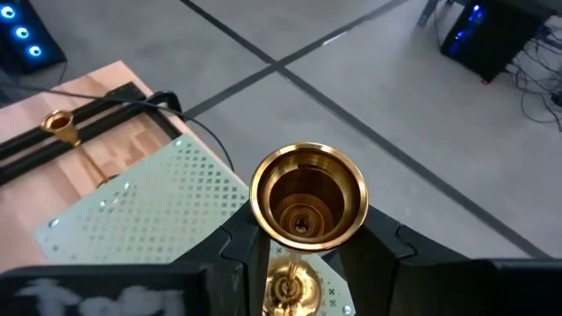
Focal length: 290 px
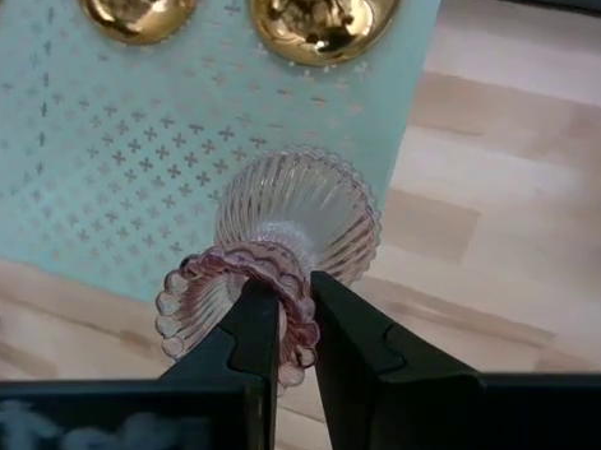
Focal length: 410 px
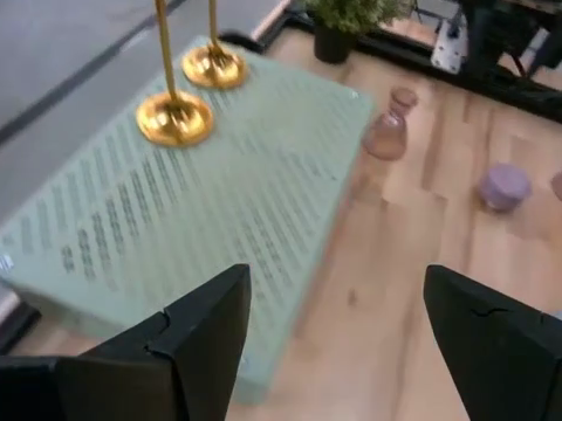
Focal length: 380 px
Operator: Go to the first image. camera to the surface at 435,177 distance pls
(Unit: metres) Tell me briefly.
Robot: Approximately 1.60 meters.
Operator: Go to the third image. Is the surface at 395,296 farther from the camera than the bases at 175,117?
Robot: Yes
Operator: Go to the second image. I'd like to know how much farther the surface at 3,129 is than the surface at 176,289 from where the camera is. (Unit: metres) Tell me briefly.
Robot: I'd say 0.12 meters.
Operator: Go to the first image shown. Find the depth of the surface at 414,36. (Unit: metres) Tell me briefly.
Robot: 2.41 meters.
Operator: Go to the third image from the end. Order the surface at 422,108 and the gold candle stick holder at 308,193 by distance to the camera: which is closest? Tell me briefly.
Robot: Going with the gold candle stick holder at 308,193.
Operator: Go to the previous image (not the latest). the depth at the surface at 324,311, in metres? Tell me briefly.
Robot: 0.08 meters or so.
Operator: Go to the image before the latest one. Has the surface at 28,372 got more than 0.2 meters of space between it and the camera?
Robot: Yes
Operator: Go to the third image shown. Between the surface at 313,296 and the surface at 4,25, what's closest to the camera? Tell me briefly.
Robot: The surface at 313,296.
